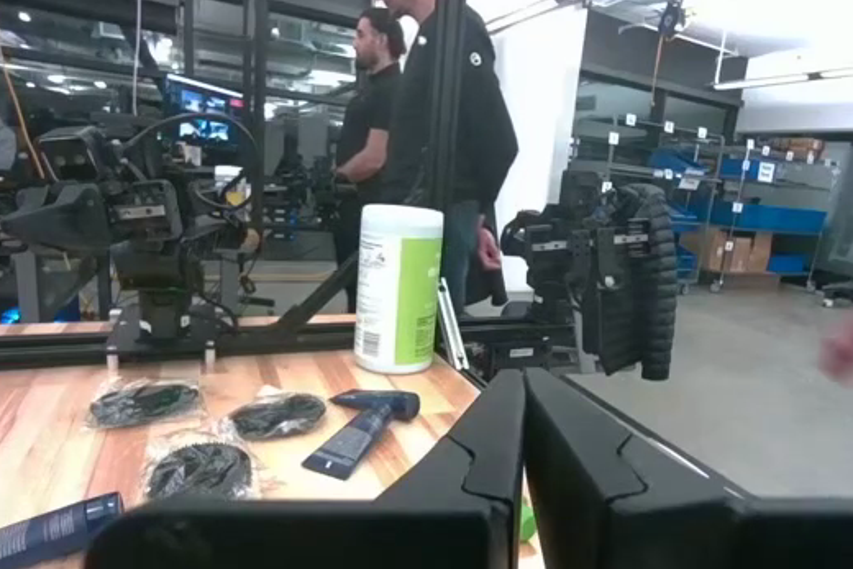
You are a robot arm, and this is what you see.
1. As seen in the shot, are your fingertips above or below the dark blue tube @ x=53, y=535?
above
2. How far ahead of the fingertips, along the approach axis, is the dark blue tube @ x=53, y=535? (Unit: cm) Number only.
17.5
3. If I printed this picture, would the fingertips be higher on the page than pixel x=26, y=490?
yes
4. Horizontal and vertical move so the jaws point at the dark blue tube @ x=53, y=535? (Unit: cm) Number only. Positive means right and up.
[-29.1, -21.2]
